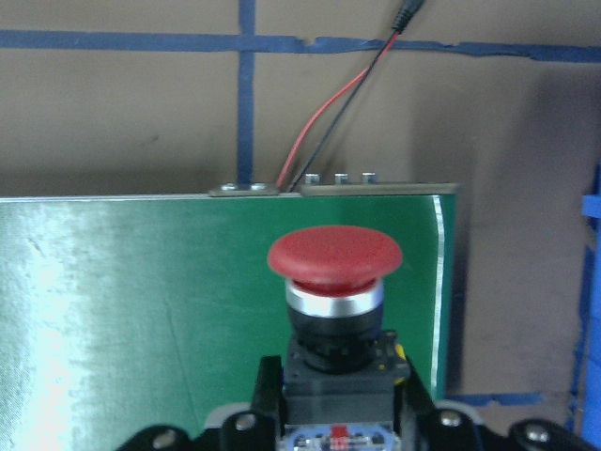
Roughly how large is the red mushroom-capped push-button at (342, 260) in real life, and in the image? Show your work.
Real span ≈ 4.2 cm
Edge pixels: (269, 260), (401, 260)
Apparent span = 401 - 269 = 132 px
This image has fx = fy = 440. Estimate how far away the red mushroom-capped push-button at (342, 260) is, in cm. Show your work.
Depth = focal length × real span / apparent span = 440 × 4.2 / 132 = 14.0 cm
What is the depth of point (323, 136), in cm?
27.8
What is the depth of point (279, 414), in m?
0.13
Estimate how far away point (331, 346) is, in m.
0.13
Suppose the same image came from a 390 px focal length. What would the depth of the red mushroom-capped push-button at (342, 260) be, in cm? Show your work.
Depth = focal length × real span / apparent span = 390 × 4.2 / 132 = 12.4 cm
